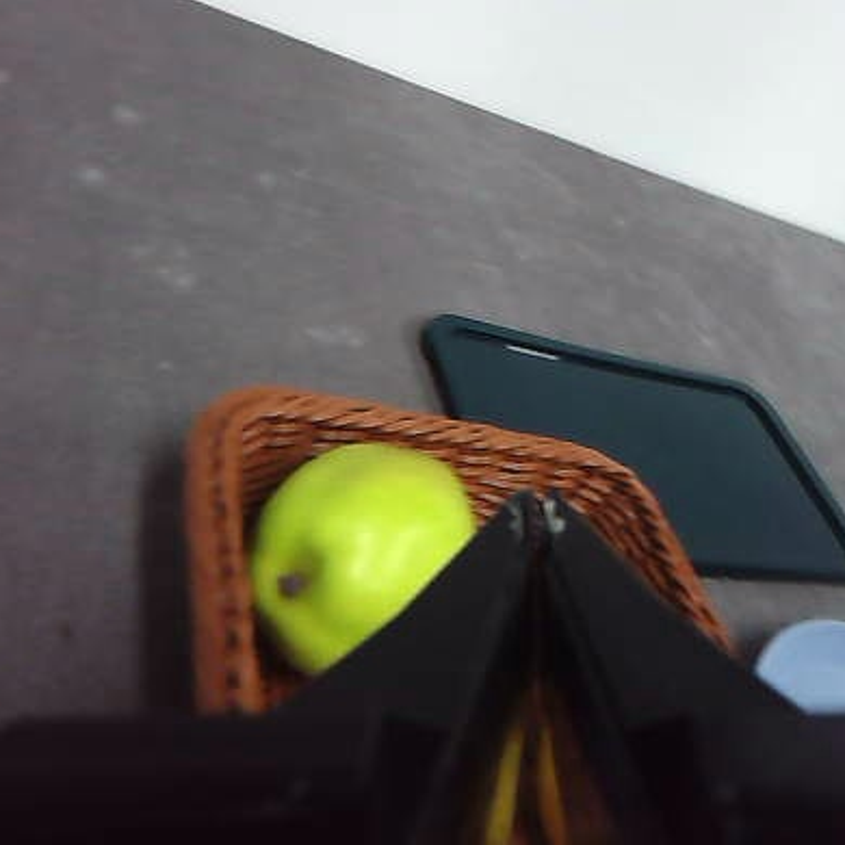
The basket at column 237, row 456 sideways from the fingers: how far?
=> Something like 9.4cm left.
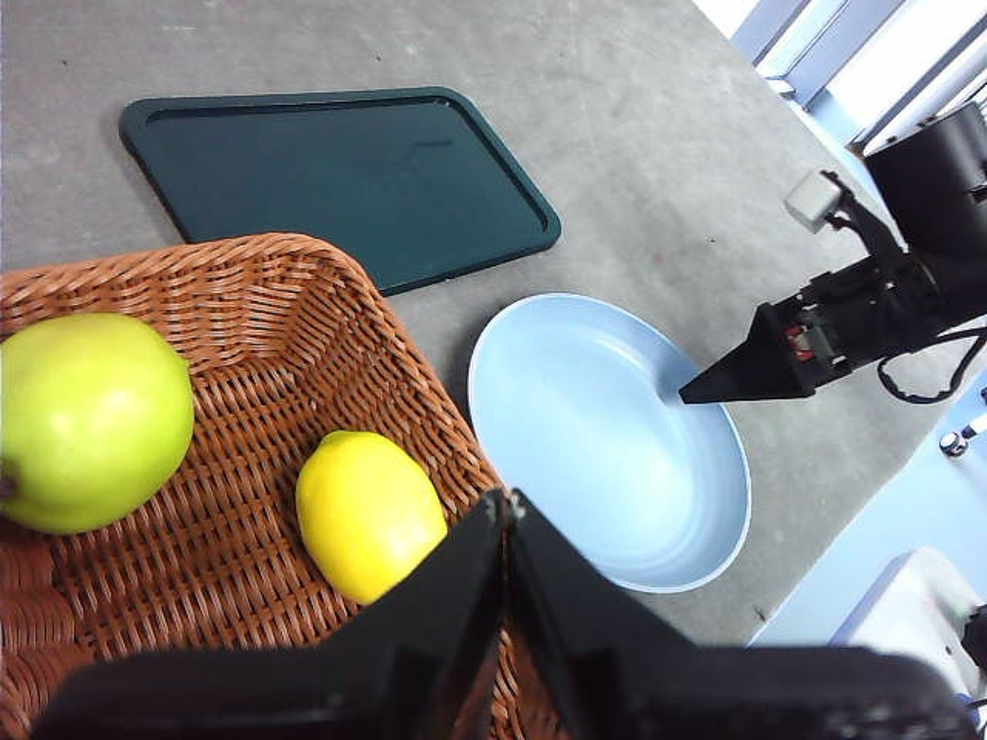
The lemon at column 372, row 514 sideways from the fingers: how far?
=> Something like 5.2cm left.
